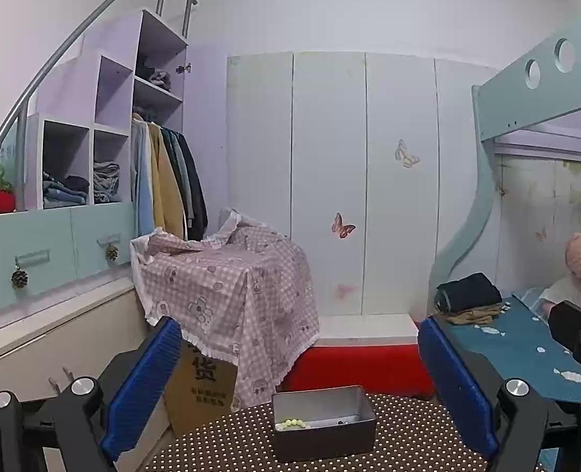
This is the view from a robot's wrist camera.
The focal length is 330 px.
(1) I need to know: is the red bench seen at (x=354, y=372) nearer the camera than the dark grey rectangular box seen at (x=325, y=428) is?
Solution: no
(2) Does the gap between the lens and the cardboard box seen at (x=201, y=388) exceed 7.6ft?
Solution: no
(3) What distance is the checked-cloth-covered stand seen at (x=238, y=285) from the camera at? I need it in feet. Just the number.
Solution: 3.4
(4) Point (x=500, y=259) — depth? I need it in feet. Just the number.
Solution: 5.3
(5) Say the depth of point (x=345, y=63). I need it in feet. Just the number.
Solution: 5.4
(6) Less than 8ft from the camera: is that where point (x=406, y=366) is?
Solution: yes
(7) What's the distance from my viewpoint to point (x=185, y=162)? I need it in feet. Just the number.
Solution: 5.1
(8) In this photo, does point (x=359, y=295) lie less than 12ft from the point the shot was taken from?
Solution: yes
